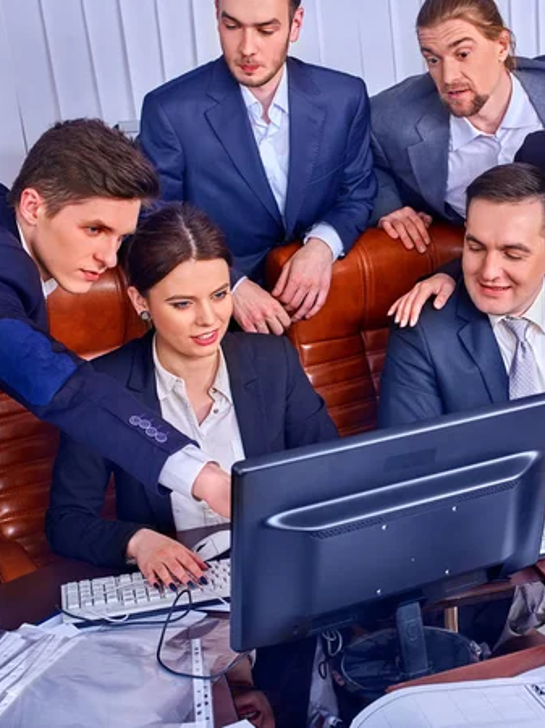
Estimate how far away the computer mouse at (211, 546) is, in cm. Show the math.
Edge pixels: (193, 550), (230, 531)
Real size: about 7.0 cm
Size in the image = sqrt((230 - 193)^2 + (550 - 531)^2) = 42 px
Focal length: about 1080 px
Depth = focal length * real size / size in the image = 1080 * 7.0 / 42 = 180.0 cm
